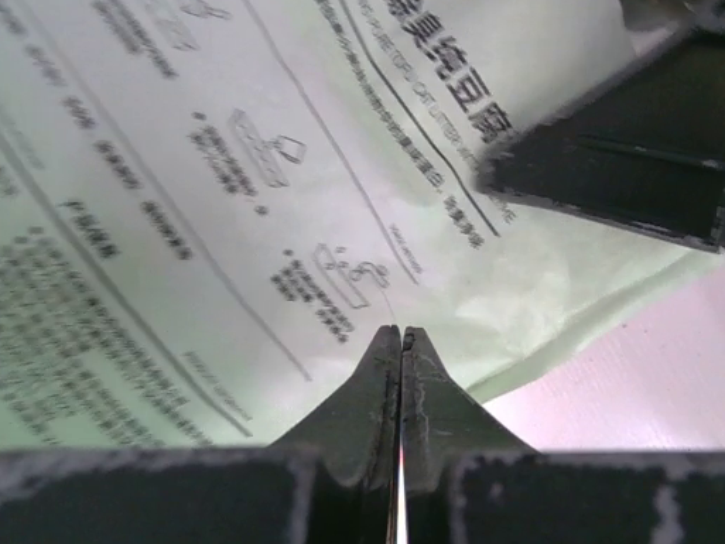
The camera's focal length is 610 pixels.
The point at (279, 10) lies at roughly 20 centimeters from the camera.
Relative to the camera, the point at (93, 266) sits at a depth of 19 centimeters.
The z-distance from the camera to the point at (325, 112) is 21 centimeters.
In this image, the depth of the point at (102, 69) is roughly 19 centimeters.
